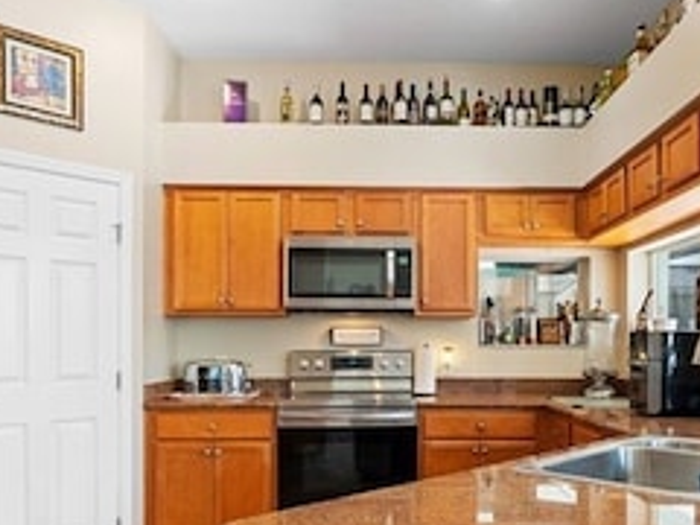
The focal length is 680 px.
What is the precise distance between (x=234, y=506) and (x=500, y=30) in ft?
9.75

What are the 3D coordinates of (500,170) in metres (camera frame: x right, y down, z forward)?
(0.90, -0.52, 3.97)

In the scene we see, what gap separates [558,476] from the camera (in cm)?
144

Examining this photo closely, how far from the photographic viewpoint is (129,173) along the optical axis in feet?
12.2

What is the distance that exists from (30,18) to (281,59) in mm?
1490

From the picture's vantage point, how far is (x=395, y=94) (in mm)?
4439

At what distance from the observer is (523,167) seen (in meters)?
3.96

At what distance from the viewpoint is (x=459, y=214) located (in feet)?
13.1

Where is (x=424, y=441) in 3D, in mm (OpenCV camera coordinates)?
(420, 975, 3568)

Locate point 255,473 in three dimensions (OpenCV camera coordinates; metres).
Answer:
(-0.47, 1.12, 3.56)

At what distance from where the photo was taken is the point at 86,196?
3.55 meters

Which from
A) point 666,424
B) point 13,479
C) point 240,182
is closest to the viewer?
point 666,424

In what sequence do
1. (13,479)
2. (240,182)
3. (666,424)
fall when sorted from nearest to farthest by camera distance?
(666,424)
(13,479)
(240,182)

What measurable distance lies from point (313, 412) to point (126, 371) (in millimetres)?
971

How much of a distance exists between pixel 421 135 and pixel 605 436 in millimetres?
2117

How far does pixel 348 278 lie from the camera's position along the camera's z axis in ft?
13.0

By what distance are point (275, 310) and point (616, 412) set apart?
1.98 metres

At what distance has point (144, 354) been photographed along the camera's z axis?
3773 mm

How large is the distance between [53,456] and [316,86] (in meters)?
2.63

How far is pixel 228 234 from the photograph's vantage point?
13.1 ft

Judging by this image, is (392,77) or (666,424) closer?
(666,424)

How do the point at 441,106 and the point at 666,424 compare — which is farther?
the point at 441,106

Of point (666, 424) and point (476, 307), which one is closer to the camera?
point (666, 424)
